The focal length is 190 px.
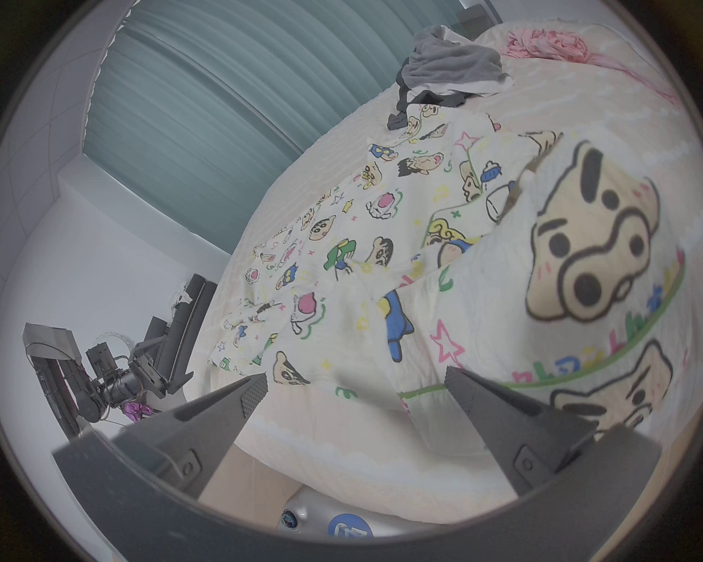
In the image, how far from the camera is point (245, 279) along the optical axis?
0.390m

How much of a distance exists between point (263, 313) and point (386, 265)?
16.5cm

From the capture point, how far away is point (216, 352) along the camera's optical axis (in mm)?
306

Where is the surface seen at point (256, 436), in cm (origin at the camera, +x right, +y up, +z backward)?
(-11.4, -18.6, -17.3)

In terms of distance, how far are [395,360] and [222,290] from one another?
2.458 ft

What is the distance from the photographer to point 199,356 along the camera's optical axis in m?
0.488

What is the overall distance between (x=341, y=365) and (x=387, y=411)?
0.042 m

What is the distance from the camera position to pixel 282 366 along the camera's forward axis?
5.93 inches

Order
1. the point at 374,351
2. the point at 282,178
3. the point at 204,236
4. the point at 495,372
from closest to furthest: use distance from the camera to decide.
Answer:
the point at 495,372 < the point at 374,351 < the point at 282,178 < the point at 204,236

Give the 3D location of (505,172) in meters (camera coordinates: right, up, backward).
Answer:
(0.110, 0.077, -0.100)

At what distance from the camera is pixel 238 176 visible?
1.446 m

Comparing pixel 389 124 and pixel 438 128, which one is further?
pixel 389 124

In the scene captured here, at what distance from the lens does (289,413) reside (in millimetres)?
153

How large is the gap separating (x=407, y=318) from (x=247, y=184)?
6.501 ft

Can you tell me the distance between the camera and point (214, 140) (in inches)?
44.25

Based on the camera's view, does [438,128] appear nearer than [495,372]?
No

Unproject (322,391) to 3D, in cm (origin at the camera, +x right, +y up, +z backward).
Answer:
(-2.3, -9.0, -14.2)

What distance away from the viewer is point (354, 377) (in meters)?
0.109

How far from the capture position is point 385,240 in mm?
179

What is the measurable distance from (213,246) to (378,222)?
2.550 meters

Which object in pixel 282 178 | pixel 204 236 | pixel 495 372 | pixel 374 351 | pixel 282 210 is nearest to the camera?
pixel 495 372

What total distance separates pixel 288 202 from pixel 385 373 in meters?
0.608

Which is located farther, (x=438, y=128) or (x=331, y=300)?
(x=438, y=128)
